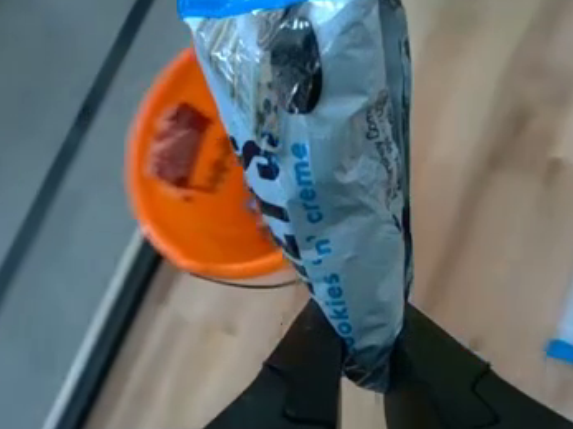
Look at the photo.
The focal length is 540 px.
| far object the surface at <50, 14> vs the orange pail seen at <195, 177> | surface at <50, 14> |
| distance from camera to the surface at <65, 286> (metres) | 1.6 |
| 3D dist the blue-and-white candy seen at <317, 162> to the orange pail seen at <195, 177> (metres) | 0.4 |
